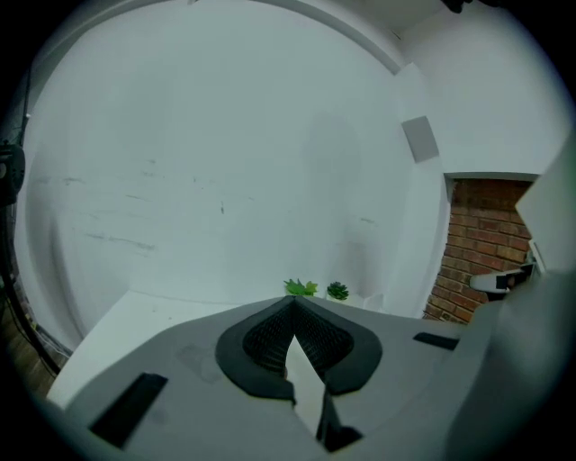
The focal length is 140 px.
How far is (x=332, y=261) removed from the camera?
0.424 metres

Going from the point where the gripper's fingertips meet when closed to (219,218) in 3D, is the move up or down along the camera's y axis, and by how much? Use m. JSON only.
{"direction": "up", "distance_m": 0.081}

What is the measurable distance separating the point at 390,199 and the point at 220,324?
0.659 metres

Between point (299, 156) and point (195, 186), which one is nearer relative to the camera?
point (195, 186)

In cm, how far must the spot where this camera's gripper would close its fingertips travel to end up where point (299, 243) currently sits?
26.3

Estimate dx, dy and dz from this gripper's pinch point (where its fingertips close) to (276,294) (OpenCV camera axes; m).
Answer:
(-0.046, 0.133, 0.261)

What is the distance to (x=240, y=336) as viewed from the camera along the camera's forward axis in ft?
0.180

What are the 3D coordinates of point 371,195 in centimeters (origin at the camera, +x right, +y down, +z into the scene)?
(29.7, -12.7, 44.8)

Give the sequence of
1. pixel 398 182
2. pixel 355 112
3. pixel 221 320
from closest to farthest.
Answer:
pixel 221 320
pixel 355 112
pixel 398 182

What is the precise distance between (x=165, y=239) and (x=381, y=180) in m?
0.714

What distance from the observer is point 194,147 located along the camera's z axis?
24.4 cm

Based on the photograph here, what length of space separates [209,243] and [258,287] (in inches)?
6.79

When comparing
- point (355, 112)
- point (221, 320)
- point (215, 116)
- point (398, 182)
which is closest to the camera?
point (221, 320)

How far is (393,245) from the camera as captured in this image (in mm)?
550

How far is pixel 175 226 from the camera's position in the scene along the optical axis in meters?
0.256

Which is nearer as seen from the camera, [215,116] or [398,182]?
[215,116]

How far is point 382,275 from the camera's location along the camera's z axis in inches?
21.86

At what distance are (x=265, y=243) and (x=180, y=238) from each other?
0.206 meters

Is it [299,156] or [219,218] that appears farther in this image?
[299,156]

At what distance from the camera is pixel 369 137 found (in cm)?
41.1

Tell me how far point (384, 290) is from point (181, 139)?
976 millimetres

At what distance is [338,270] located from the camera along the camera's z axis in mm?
441

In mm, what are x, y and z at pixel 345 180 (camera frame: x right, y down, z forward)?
(173, -157, 396)

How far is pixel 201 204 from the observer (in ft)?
0.892

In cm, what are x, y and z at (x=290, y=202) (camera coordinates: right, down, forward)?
(0.1, -7.3, 34.5)

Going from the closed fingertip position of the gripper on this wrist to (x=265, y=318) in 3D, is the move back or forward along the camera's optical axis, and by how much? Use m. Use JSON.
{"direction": "back", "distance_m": 0.036}

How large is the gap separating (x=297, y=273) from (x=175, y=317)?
0.332 m
